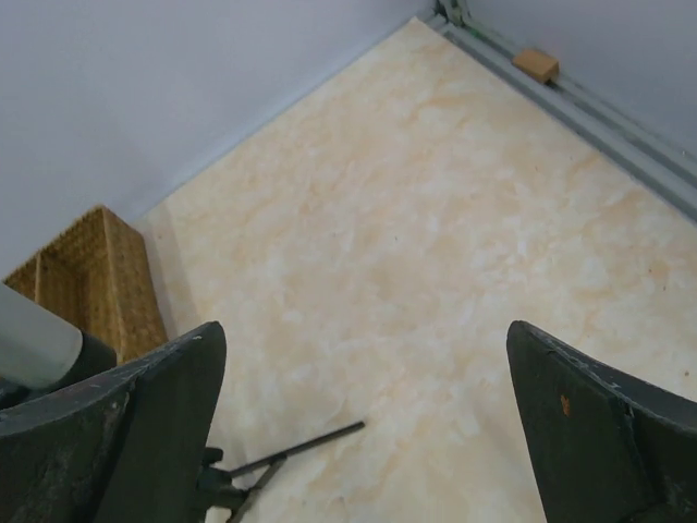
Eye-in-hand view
camera range gap the spot at [192, 40] over the spot at [539, 214]: 17 cm
